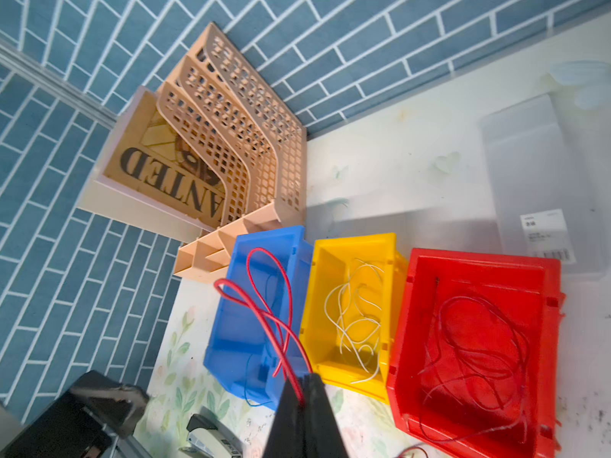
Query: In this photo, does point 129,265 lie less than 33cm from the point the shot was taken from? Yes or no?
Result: no
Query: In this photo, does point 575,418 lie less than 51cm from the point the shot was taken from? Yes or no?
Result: yes
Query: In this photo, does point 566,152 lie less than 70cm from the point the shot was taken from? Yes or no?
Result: yes
